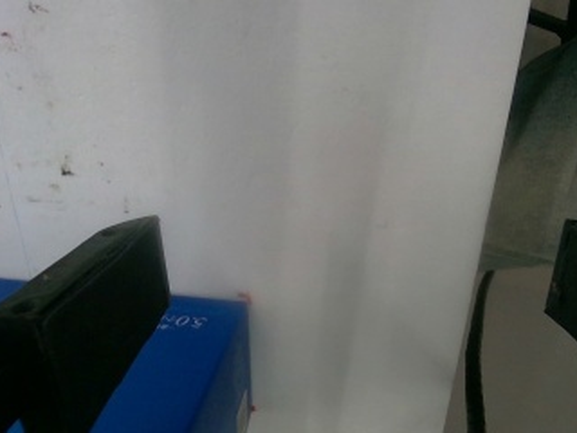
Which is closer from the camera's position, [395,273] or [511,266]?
[395,273]

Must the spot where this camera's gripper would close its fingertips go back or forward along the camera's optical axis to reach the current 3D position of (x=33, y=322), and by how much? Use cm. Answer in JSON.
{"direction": "back", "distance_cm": 5.3}

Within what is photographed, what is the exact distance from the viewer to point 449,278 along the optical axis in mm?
236

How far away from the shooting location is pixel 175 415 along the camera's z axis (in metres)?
0.178

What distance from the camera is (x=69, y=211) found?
0.853 feet

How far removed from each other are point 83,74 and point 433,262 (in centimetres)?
23.1

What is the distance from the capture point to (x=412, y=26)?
0.195m

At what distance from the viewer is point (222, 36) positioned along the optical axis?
21.1 cm

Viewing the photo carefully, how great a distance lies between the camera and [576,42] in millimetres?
323

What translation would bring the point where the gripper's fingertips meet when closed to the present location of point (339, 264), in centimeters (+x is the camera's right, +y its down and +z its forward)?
(1.4, 2.2, 13.1)

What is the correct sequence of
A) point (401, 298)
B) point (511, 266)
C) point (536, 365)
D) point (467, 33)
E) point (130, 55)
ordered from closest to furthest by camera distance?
point (467, 33) → point (130, 55) → point (401, 298) → point (511, 266) → point (536, 365)

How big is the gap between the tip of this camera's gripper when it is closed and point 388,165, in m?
0.120

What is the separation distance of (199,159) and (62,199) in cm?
9.6

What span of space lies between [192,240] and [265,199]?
2.22 inches

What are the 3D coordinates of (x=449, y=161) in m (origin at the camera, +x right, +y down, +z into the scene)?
(0.091, -0.031, 0.214)

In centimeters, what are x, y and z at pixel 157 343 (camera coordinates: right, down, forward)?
(-7.2, 7.0, 22.2)

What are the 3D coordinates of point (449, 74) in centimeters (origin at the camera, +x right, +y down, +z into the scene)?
(8.5, -7.5, 20.0)

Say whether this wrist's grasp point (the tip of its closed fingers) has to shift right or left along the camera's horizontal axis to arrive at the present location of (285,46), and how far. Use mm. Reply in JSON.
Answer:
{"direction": "left", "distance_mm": 19}

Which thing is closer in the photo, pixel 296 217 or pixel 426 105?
pixel 426 105

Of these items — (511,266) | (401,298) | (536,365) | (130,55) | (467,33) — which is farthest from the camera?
(536,365)

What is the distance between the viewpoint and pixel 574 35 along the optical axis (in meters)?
0.343

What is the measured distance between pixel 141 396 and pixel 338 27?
0.674ft

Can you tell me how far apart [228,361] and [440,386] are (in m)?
0.149

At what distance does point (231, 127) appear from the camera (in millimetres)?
226

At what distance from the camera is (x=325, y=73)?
209 millimetres

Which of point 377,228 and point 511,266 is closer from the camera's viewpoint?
point 377,228

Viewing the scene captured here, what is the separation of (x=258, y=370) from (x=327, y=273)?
9.3 cm
